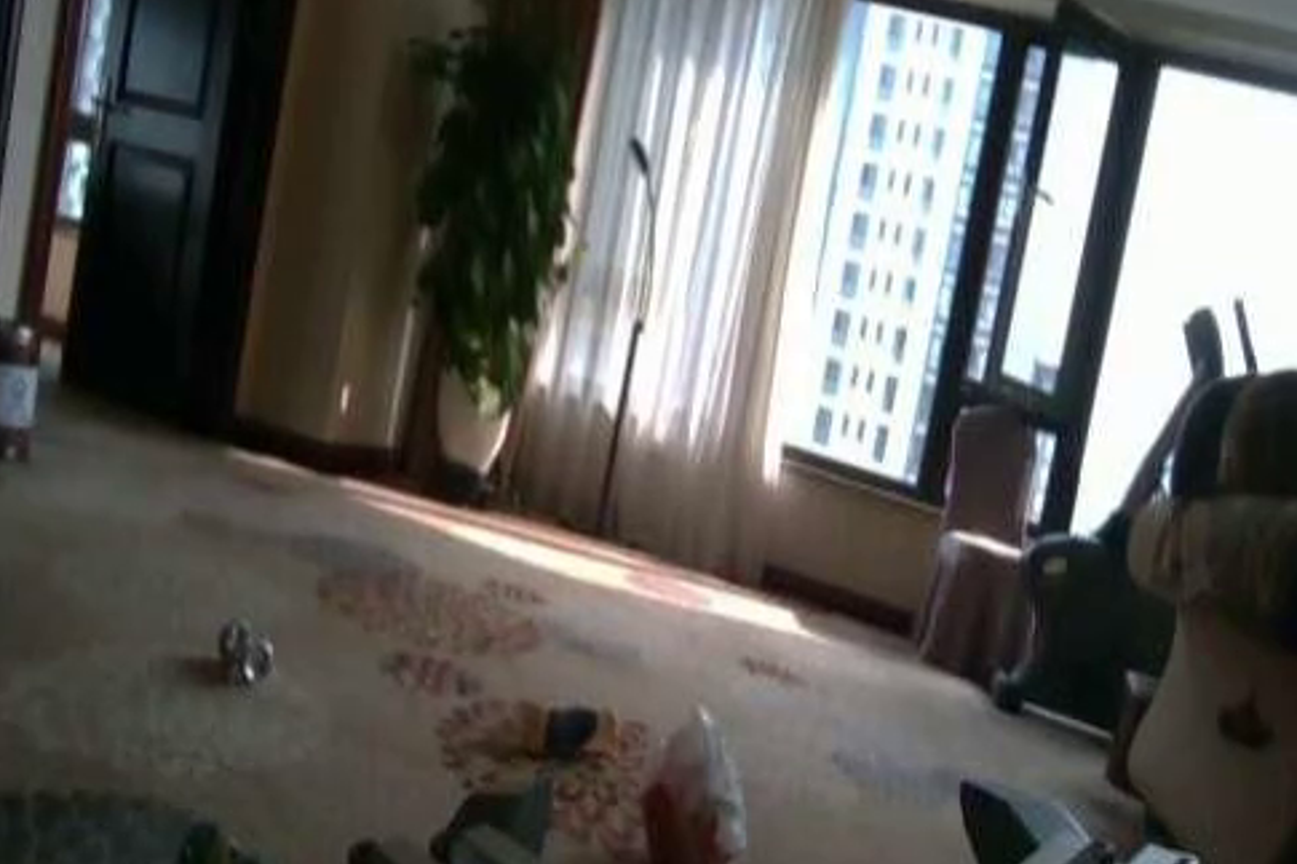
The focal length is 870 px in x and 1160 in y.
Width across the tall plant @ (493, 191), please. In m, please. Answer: Around 0.61 m, I'd say.
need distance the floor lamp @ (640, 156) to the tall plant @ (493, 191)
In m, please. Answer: Somewhere around 0.75 m.
